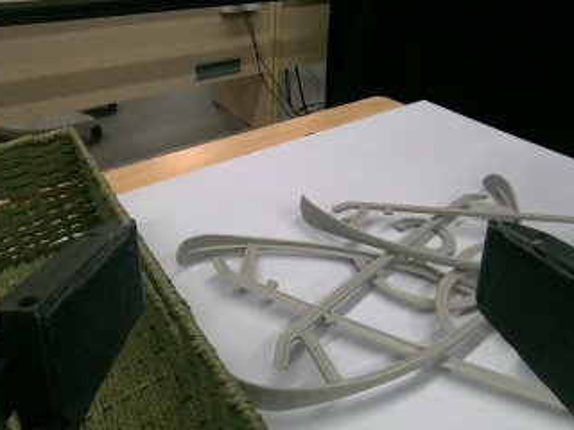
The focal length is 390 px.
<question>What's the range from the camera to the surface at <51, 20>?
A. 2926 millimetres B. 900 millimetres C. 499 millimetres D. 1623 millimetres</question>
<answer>B</answer>
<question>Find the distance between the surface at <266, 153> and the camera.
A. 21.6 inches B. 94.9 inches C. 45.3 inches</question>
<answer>A</answer>
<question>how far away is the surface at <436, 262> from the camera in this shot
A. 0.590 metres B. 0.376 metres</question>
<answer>B</answer>
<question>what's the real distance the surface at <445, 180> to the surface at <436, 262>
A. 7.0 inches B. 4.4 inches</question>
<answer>A</answer>
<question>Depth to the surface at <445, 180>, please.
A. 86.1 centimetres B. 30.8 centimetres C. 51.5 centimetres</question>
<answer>C</answer>
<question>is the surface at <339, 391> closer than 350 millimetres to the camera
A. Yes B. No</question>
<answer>A</answer>
